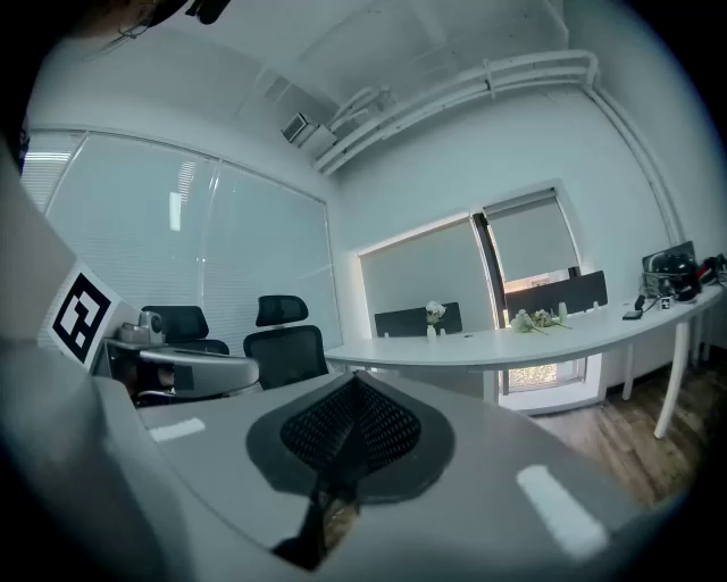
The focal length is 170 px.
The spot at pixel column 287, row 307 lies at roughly 1.0 metres from the camera.
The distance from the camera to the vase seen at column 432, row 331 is 1.1 metres.
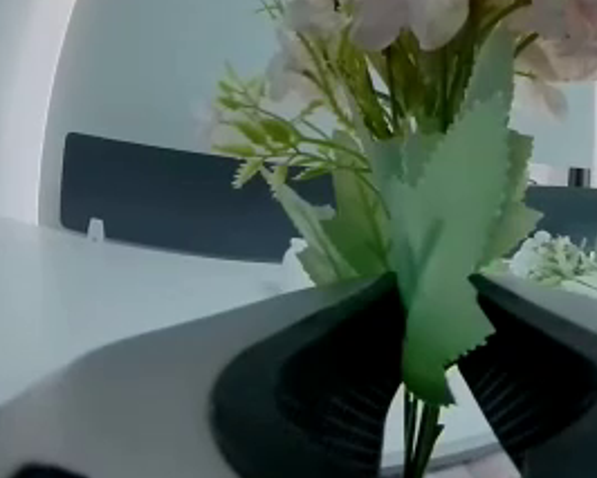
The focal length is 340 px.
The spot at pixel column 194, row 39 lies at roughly 0.9 metres from the camera.
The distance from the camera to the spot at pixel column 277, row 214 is 0.9 metres.
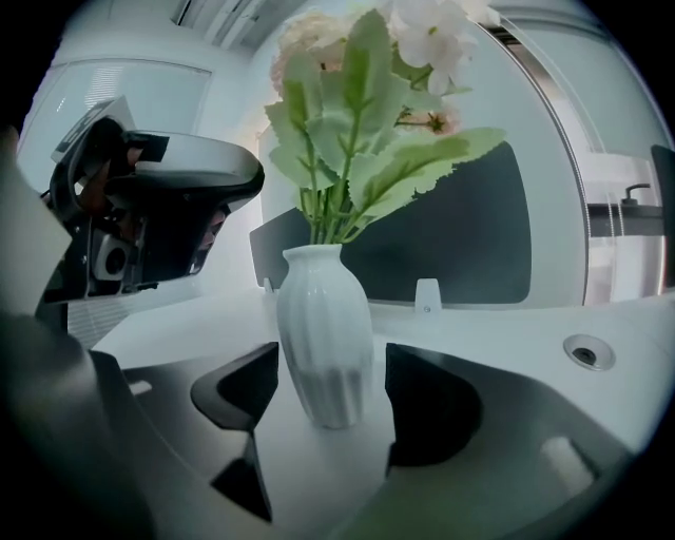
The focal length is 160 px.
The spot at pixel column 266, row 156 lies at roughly 0.8 metres from the camera.
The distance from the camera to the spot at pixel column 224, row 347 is 0.2 metres.
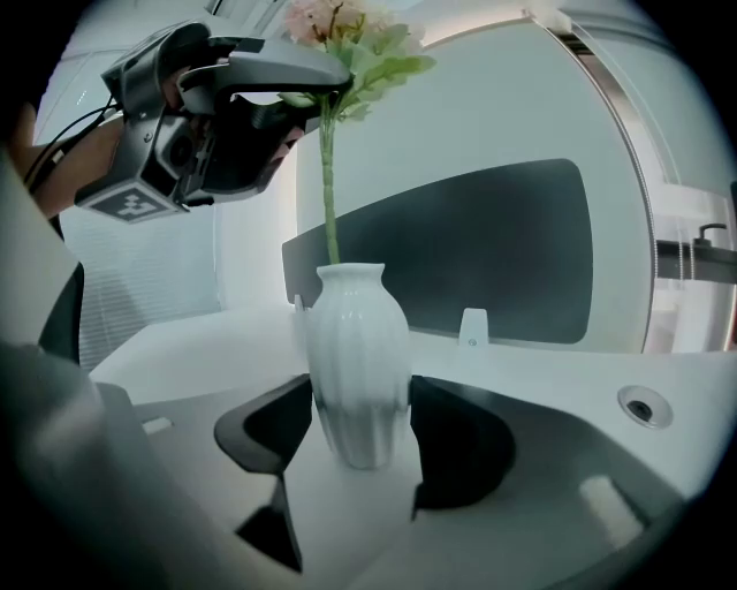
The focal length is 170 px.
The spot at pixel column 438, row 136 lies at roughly 0.4 metres from the camera.
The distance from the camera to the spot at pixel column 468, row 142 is 0.3 metres.
